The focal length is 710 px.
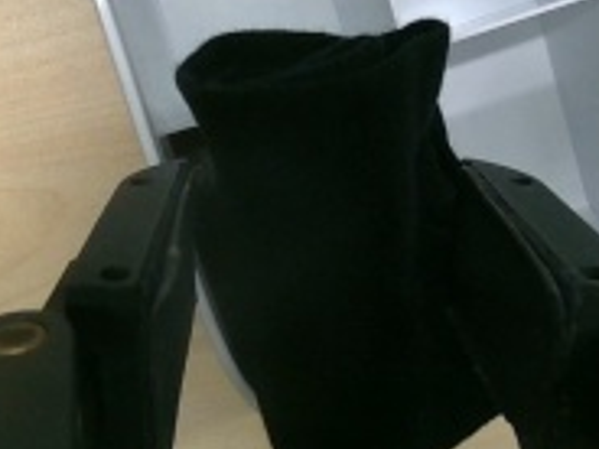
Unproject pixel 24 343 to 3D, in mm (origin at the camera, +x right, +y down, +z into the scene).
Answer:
(-26, 11, 66)

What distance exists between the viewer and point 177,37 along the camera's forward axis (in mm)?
204

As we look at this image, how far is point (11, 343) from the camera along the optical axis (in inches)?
2.61

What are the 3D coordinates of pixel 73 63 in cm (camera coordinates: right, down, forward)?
(-6.8, -4.8, 20.3)

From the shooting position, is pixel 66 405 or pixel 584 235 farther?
pixel 584 235

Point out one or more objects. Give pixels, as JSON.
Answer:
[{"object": "plain black rolled cloth", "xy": [333, 255]}]

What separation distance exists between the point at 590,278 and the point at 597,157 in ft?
0.508

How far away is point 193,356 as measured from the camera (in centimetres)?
22.8

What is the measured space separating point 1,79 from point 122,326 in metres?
0.157

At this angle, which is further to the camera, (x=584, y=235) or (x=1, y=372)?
(x=584, y=235)

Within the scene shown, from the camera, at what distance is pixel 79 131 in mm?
208

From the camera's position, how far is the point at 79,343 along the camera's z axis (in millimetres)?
70

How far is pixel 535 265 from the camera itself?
8.0 cm

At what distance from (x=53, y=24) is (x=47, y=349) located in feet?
0.524

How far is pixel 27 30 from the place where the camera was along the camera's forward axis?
0.654 ft

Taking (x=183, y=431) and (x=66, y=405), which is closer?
(x=66, y=405)

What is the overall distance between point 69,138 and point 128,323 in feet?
0.496

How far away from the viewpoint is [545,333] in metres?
0.078
